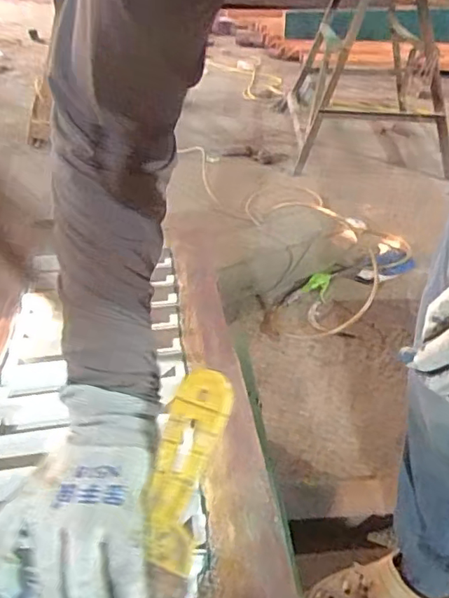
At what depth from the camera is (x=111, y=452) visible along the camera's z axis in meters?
0.340

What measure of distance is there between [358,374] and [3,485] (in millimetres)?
845

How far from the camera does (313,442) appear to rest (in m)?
0.972

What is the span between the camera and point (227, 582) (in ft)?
1.184

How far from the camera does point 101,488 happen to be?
12.54 inches

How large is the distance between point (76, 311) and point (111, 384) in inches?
2.24

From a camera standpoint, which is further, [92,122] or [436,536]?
[436,536]

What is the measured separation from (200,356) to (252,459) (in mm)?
139

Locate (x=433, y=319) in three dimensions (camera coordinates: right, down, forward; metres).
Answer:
(0.189, 0.019, 0.484)

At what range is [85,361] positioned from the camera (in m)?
0.365

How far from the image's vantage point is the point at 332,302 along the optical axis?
1348mm

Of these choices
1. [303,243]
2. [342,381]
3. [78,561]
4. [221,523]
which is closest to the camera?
[78,561]

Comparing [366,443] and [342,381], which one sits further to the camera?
[342,381]

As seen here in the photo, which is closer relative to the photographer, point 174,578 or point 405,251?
point 174,578

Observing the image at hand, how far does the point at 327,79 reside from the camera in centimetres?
217.6

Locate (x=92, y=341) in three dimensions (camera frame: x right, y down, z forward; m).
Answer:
(-0.091, 0.029, 0.372)

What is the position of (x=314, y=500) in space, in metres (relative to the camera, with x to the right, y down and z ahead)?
(0.140, 0.313, 0.842)

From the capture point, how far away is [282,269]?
1.322 metres

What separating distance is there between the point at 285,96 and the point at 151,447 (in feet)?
6.858

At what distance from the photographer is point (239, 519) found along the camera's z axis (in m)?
0.397

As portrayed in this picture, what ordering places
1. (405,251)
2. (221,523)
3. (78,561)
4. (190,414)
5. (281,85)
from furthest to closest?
(281,85), (405,251), (221,523), (190,414), (78,561)

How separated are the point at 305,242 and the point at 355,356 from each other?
0.336m

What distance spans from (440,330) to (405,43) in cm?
190.5
